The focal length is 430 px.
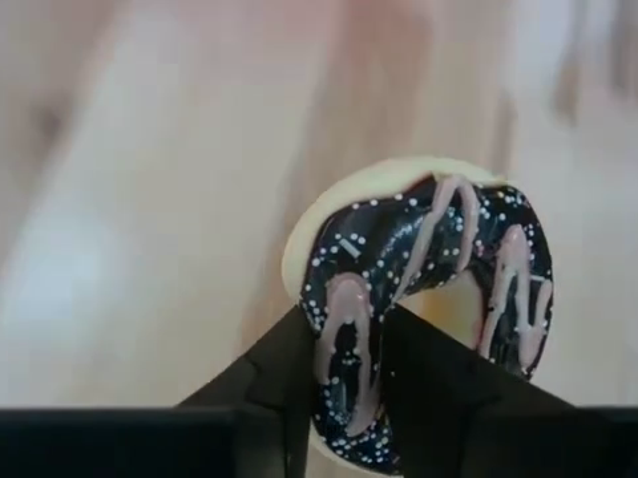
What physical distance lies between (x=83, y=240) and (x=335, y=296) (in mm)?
120

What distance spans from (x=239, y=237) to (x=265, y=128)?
0.167 ft

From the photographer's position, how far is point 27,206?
16.0 centimetres

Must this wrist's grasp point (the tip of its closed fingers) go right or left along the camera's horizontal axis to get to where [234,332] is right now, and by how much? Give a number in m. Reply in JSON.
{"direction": "left", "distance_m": 0.041}

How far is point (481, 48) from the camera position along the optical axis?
0.233 m

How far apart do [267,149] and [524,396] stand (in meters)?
0.152

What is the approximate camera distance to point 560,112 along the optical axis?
23.8 centimetres

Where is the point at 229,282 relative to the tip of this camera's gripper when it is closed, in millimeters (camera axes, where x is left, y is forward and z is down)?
(44, 64, -3)

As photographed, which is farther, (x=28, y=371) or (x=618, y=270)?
(x=618, y=270)

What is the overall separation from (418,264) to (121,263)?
4.65 inches

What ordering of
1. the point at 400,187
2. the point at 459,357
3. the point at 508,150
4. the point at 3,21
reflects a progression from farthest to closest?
the point at 508,150 > the point at 3,21 > the point at 400,187 > the point at 459,357

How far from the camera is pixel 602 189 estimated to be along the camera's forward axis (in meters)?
0.236

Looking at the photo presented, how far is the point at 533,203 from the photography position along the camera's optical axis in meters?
0.221

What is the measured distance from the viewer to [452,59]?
8.91 inches

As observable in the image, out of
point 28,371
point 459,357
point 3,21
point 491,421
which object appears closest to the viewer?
point 491,421

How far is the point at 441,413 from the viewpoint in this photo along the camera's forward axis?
0.065 m

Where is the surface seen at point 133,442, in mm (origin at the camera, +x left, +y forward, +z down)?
(15, 34, 17)

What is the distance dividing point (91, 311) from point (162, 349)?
0.099 ft

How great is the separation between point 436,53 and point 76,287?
0.661ft

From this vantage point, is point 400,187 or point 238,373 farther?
point 400,187

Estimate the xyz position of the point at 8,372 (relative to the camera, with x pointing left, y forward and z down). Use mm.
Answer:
(110, 147, 47)

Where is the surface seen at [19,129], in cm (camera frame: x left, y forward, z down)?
(11.7, 16.4, -4.3)

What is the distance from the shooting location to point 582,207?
22.9 centimetres

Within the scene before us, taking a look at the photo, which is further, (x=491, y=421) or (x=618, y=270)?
(x=618, y=270)

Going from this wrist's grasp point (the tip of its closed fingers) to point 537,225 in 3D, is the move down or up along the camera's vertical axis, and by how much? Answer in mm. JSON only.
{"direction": "up", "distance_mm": 24}

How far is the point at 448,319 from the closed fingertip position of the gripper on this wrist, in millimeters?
29

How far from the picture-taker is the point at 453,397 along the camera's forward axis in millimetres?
62
